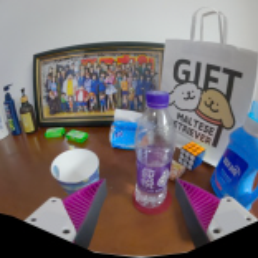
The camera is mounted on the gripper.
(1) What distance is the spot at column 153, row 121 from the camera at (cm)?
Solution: 19.7 centimetres
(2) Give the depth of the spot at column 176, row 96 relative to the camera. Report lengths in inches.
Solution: 16.7 inches
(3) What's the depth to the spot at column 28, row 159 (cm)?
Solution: 40.0 centimetres
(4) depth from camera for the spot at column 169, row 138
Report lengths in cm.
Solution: 19.7 centimetres
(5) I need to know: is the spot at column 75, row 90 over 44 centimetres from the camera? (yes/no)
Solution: yes
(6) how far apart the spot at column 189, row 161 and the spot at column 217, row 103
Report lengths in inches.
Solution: 6.9 inches
